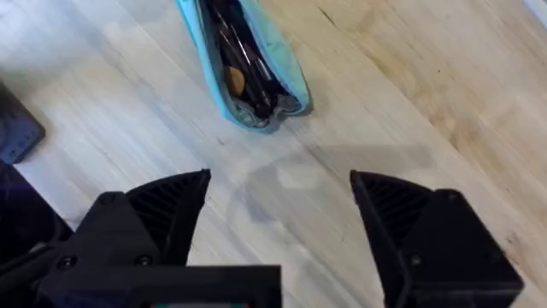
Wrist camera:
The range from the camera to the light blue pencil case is 32.5 centimeters.
